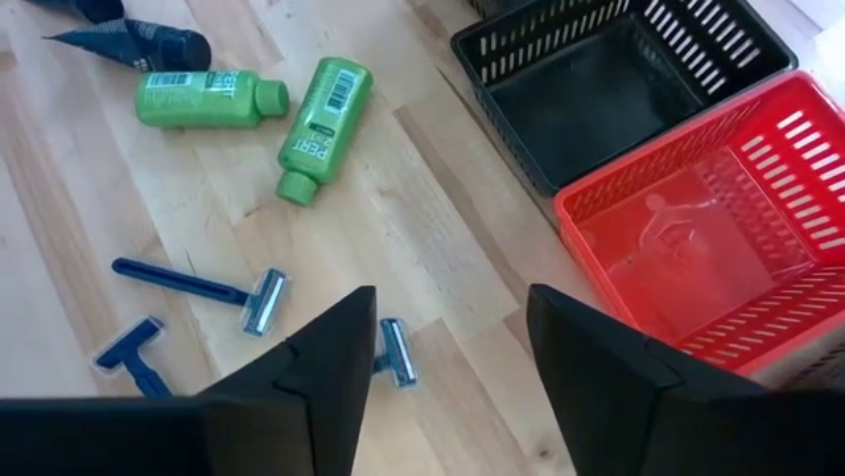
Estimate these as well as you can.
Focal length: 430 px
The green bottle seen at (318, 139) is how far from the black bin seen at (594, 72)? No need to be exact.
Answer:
189 mm.
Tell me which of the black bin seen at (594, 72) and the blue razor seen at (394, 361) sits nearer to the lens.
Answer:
The blue razor.
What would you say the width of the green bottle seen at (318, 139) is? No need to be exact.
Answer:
37 mm.
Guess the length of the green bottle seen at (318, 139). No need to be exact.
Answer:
98 mm.
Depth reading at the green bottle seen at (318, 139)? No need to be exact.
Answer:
266 mm.
